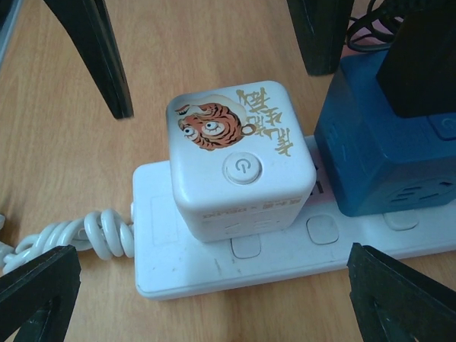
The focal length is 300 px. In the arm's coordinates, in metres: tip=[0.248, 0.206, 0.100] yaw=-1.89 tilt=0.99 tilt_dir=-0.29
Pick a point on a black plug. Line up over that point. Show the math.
Black plug: pixel (422, 60)
Where the gripper would land: (218, 289)
Gap right in the picture ≈ 0.074 m
Gap up in the picture ≈ 0.061 m
Picture right, in the arm's axes = (cos(yaw), sin(yaw)) = (cos(-1.89), sin(-1.89)) = (-0.314, -0.949)
Picture up, in the arm's axes = (-sin(yaw), cos(yaw)) = (0.949, -0.314)
Move = gap right × picture right + gap up × picture up = 0.074 × (-0.314, -0.949) + 0.061 × (0.949, -0.314) = (0.035, -0.089) m
New position = tip + move = (0.248, 0.206) + (0.035, -0.089) = (0.283, 0.117) m
Distance to move = √(0.035² + (-0.089)²) = 0.096 m
Lined up before the move (within 0.02 m)? 0.096 ≥ 0.02, so no
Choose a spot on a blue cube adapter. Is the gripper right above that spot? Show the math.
Blue cube adapter: pixel (380, 151)
Where the gripper would land: (218, 289)
Gap right in the picture ≈ 0.065 m
Gap up in the picture ≈ 0.040 m
Picture right, in the arm's axes = (cos(yaw), sin(yaw)) = (cos(-1.89), sin(-1.89)) = (-0.314, -0.949)
Picture up, in the arm's axes = (-sin(yaw), cos(yaw)) = (0.949, -0.314)
Move = gap right × picture right + gap up × picture up = 0.065 × (-0.314, -0.949) + 0.040 × (0.949, -0.314) = (0.018, -0.074) m
New position = tip + move = (0.248, 0.206) + (0.018, -0.074) = (0.266, 0.132) m
Distance to move = √(0.018² + (-0.074)²) = 0.076 m
Lined up (within 0.02 m)? 0.076 ≥ 0.02, so no
